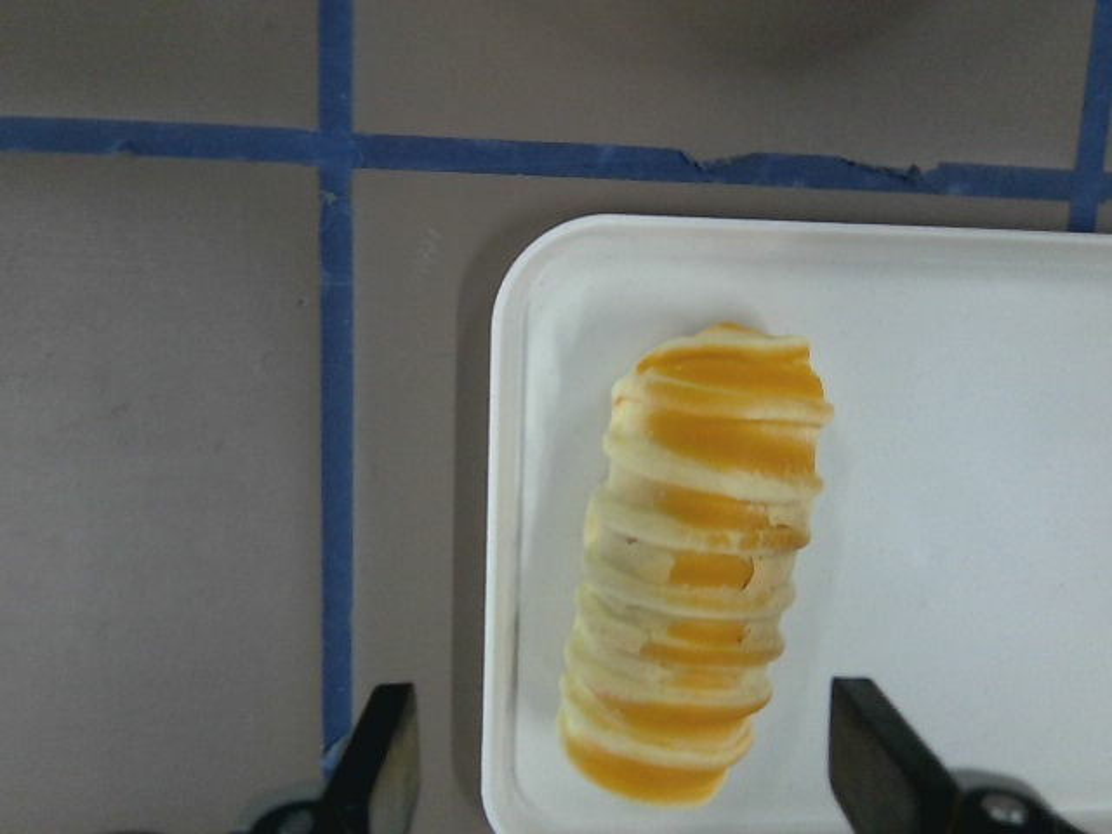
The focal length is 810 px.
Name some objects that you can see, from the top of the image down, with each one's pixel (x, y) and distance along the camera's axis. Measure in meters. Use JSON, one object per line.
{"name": "yellow bread roll", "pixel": [694, 532], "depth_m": 0.225}
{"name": "white plastic tray", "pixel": [959, 560], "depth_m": 0.279}

